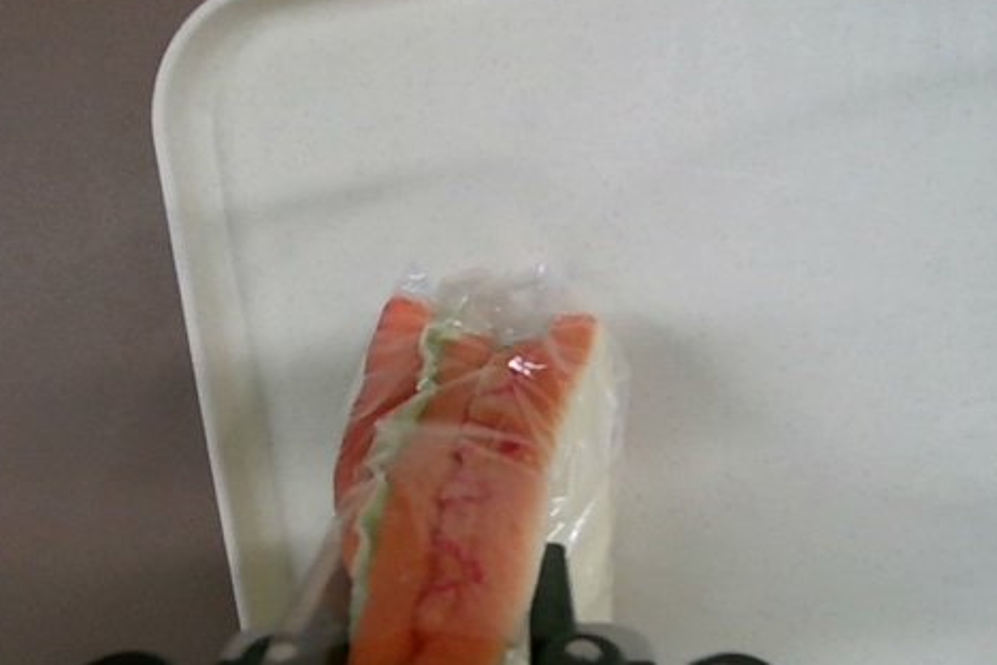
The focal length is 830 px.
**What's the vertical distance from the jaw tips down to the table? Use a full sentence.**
The fingertips are 5.6 cm off the table.

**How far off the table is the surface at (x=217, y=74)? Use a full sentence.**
Measured up from the table, the surface at (x=217, y=74) is at 0.0 cm.

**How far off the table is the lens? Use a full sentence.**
The camera is 20.9 cm above the table.

